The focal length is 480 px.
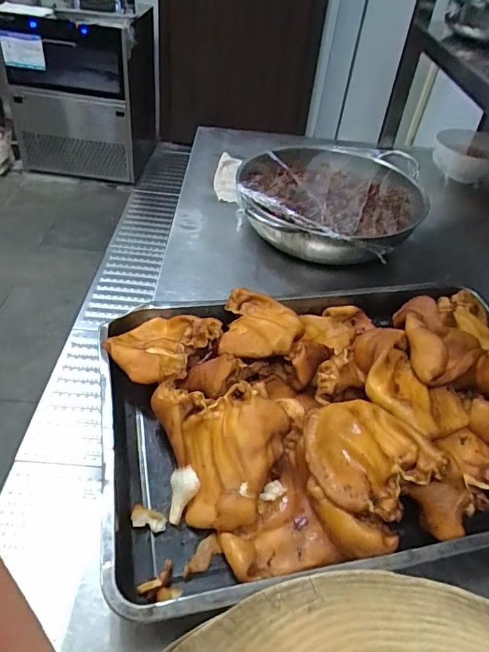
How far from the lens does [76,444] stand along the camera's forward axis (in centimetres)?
148.7

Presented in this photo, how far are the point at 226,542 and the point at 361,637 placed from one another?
152 mm

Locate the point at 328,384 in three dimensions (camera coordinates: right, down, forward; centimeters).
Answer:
(9.6, 6.7, 54.4)

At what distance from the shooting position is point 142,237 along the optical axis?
7.692ft

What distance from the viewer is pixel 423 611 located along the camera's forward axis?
380 mm

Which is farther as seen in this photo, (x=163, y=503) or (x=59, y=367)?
(x=59, y=367)

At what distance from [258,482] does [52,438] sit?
119.1cm

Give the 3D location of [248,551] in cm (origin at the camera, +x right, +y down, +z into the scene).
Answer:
(0.4, 21.7, 45.8)

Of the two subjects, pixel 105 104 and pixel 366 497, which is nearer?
pixel 366 497

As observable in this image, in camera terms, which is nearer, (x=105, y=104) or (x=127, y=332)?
(x=127, y=332)

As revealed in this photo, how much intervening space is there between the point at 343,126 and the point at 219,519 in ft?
5.94

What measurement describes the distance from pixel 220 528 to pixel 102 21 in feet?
7.74

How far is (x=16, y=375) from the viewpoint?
168.6 centimetres

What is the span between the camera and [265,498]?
512mm

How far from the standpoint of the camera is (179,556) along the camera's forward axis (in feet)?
1.57

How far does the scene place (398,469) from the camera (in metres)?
0.47

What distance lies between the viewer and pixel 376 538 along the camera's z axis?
44.1 centimetres

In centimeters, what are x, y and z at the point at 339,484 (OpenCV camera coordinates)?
(9.3, 15.4, 46.3)

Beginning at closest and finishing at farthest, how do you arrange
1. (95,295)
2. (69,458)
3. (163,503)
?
(163,503) → (69,458) → (95,295)

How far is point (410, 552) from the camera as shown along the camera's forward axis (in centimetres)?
44.9

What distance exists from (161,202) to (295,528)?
2272mm

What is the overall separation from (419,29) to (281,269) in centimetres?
73.5

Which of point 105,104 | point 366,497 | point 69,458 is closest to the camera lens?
point 366,497
